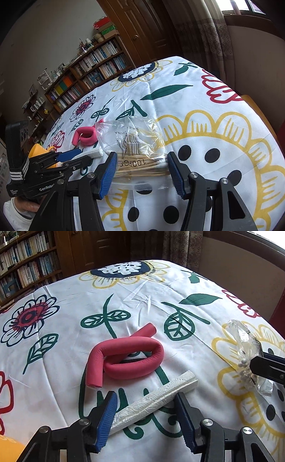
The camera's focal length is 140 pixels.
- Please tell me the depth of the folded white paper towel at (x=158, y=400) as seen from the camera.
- approximately 10.8 centimeters
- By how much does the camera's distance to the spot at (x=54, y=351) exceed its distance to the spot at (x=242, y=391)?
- approximately 2.9 centimeters
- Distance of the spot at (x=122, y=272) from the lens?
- approximately 30.9 centimeters
